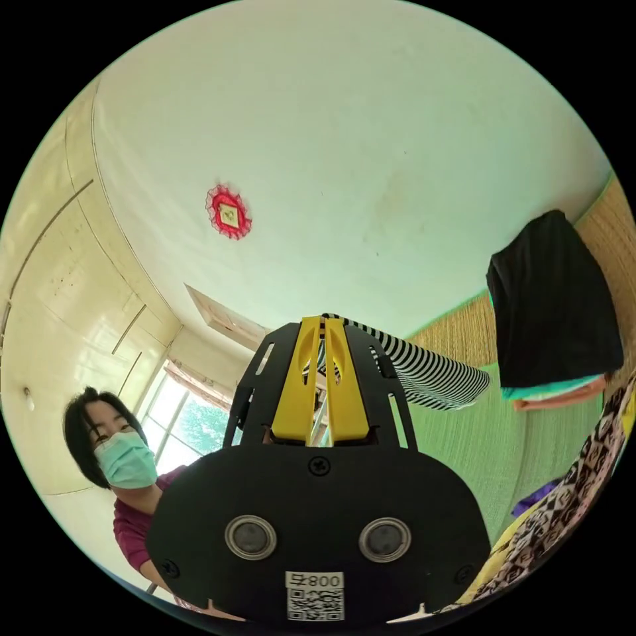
The estimated depth of point (x=203, y=254) from the camera is 1048 millimetres.
The estimated depth of point (x=412, y=220) from the camera is 485 millimetres.
The estimated depth of point (x=210, y=187) from the camera is 597 millimetres.
The estimated depth of point (x=444, y=350) from the camera is 696 millimetres.
The estimated depth of point (x=375, y=163) from the camera is 381 millimetres.
The estimated depth of point (x=232, y=340) from the camera is 2689 millimetres.
